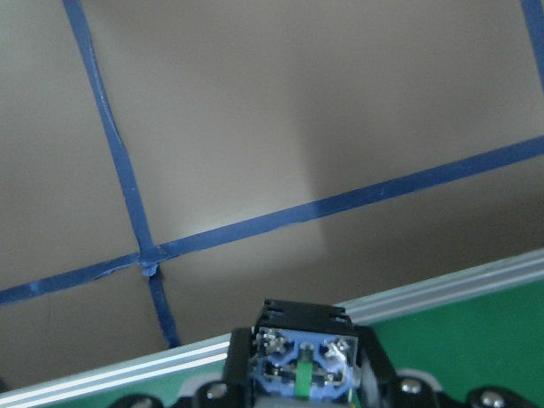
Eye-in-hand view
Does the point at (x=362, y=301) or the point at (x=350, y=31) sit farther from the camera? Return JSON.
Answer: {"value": "point at (x=350, y=31)"}
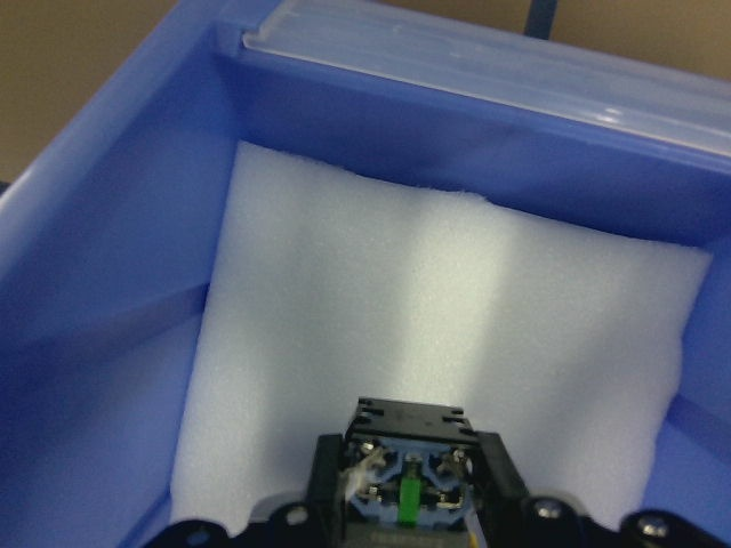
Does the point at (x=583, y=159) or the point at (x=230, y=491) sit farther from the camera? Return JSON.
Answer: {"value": "point at (x=230, y=491)"}
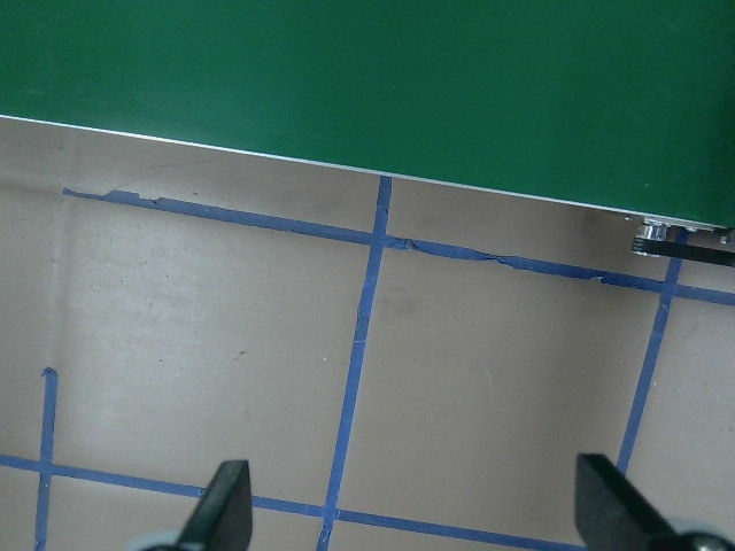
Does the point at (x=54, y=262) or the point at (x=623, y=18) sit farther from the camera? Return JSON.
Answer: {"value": "point at (x=54, y=262)"}
